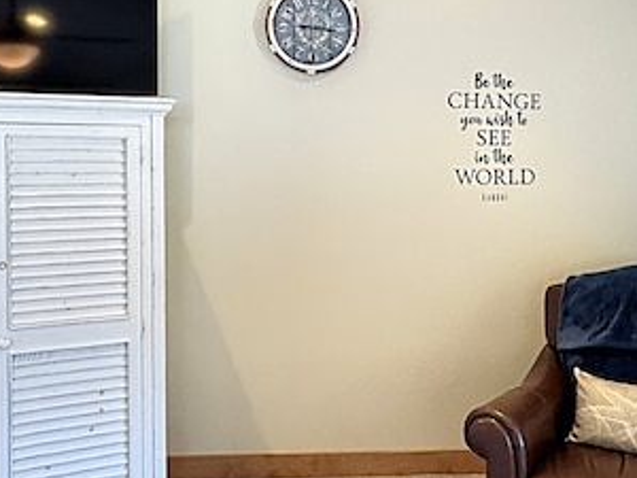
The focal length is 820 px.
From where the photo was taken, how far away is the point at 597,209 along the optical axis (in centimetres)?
370

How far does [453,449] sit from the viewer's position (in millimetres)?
3733

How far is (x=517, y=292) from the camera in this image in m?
3.71

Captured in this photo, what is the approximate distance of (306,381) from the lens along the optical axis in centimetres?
363

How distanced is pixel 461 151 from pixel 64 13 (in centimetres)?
176

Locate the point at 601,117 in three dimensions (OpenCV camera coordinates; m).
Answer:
(1.27, -0.54, 3.67)

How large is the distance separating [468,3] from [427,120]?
54cm

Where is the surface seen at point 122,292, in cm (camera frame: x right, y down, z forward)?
(-66, 17, 276)

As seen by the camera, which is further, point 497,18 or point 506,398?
point 497,18

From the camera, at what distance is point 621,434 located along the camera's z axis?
2.73 m

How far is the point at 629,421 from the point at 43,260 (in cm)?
196

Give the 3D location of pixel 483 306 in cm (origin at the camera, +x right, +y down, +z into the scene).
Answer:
(73, 30, 370)

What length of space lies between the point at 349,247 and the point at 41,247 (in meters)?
1.40

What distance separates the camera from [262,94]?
11.4ft

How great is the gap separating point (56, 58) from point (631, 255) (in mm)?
2594

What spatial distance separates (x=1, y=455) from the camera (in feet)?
8.56

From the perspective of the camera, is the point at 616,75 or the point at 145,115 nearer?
the point at 145,115

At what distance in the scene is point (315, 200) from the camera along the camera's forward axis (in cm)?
355

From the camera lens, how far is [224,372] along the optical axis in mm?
3574

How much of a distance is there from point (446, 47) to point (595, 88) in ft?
2.29

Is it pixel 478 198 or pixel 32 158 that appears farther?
pixel 478 198
